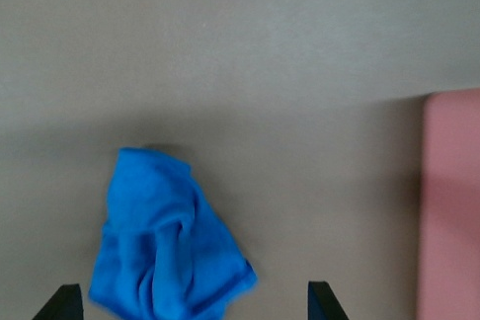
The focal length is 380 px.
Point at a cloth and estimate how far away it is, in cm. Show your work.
Location: (171, 270)
Edges: (89, 291), (214, 215)
Size in the image = sqrt((214 - 89)^2 + (291 - 215)^2) = 146 px
Physical size: about 10.3 cm
Depth = focal length * physical size / size in the image = 380 * 10.3 / 146 = 26.8 cm
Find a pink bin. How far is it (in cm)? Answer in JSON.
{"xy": [476, 282], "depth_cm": 22.9}
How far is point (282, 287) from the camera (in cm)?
30.6
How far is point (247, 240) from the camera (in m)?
0.300
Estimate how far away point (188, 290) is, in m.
0.258
